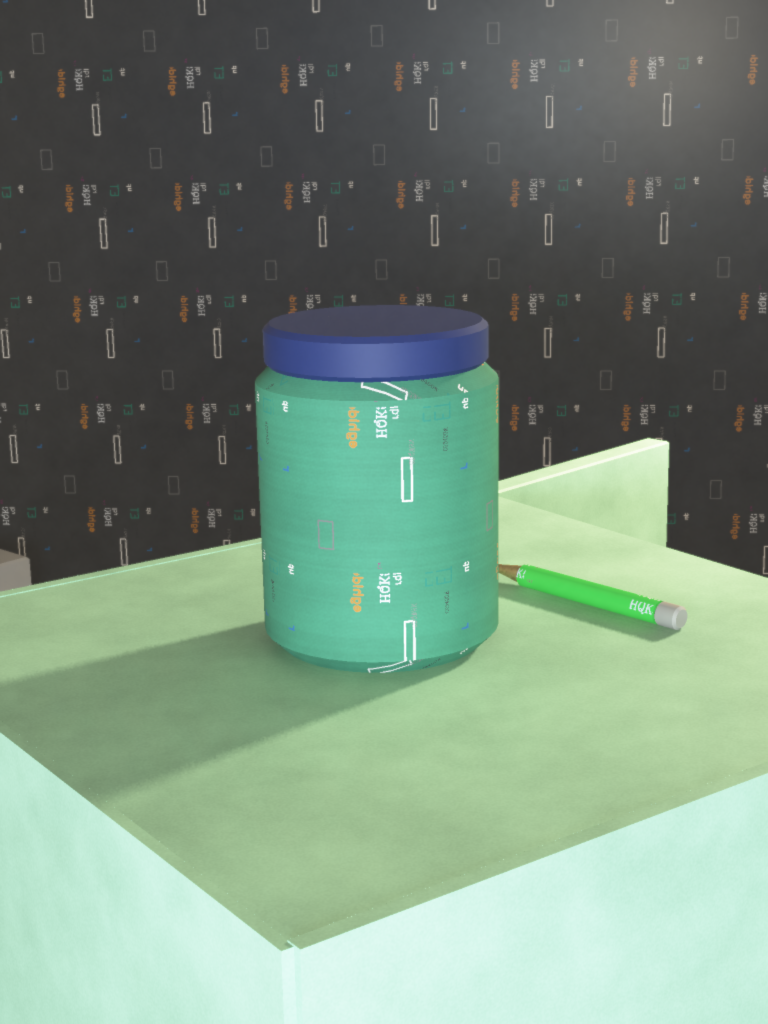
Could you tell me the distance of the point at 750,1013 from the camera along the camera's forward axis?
485 millimetres

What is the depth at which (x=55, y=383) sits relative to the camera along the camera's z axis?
10.077ft

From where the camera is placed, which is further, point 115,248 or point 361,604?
point 115,248

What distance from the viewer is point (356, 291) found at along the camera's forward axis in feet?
9.722

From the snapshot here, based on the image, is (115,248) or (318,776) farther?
(115,248)

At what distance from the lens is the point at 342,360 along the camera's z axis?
0.523m

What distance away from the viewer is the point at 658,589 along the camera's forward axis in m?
0.635

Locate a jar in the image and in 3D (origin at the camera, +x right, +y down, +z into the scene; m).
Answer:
[378,486], at (-0.002, -0.008, 0.529)

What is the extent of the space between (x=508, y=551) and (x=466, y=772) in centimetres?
22.6

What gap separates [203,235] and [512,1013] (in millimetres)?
2646

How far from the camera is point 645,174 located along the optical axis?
2854 millimetres

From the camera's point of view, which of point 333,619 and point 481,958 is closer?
point 481,958

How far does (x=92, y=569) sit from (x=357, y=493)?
8.837ft

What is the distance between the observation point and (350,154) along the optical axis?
2900 mm

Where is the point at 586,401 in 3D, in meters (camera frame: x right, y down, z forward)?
(0.371, -0.202, 2.970)

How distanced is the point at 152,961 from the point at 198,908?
0.131ft

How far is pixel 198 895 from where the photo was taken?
41.0cm

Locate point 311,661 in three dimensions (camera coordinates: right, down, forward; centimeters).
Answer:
(-2.5, 5.1, 55.9)
